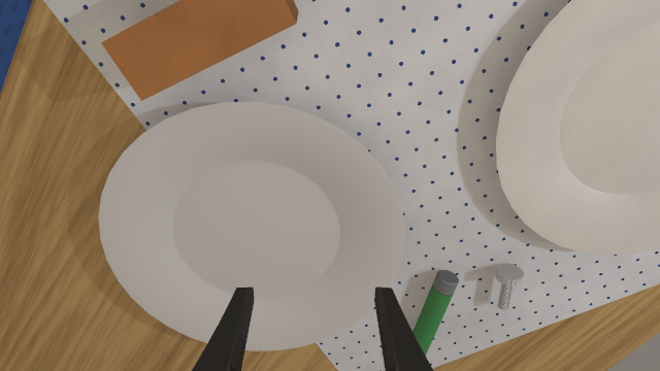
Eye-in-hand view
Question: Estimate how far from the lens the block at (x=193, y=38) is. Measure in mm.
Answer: ~223 mm

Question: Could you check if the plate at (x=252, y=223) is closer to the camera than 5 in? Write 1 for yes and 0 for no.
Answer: 0

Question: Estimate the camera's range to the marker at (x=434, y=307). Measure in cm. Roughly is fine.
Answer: ~34 cm

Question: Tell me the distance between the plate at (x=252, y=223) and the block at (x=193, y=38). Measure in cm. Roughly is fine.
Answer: ~13 cm

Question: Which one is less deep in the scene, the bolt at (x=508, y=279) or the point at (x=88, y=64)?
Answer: the point at (x=88, y=64)

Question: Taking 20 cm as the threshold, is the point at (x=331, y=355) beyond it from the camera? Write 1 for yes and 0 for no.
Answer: 1

